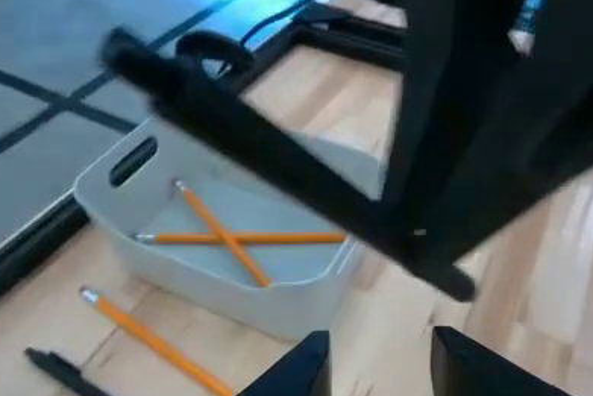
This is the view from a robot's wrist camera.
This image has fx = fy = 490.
Horizontal move in the image needed to bring the black pen near column 50, row 363 to the orange pencil near column 246, row 237: right.
The vertical direction in the picture that takes the black pen near column 50, row 363 to the orange pencil near column 246, row 237 is up.
